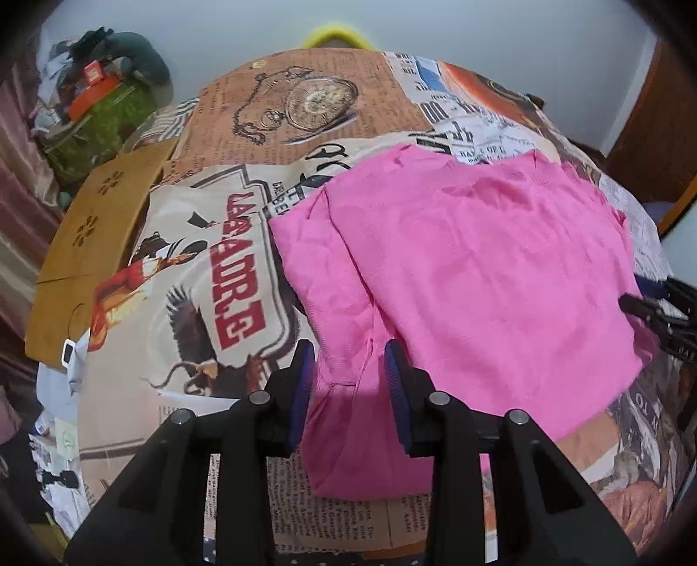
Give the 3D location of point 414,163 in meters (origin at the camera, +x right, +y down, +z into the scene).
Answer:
(0.065, -0.116, 0.243)

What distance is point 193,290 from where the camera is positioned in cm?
18.7

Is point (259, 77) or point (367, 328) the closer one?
point (367, 328)

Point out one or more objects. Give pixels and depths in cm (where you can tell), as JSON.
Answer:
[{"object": "tan wooden board", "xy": [96, 244]}, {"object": "newspaper-print tablecloth", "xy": [196, 261], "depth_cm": 19.8}]

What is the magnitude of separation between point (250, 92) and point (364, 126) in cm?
25.8

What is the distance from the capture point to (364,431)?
124mm

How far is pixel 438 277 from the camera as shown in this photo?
0.546 feet

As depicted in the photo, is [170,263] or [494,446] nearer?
[494,446]

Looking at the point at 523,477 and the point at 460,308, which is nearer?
the point at 523,477

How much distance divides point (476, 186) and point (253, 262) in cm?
18.8

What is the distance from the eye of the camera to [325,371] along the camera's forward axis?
0.145m

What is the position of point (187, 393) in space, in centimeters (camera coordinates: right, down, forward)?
(-11.5, 8.0, 15.3)

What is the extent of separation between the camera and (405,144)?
0.268 metres

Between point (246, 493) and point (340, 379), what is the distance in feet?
0.331

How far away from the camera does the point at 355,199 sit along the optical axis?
8.77 inches

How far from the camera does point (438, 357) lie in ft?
0.475

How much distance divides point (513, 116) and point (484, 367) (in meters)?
0.518

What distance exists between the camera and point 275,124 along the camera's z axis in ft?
1.263
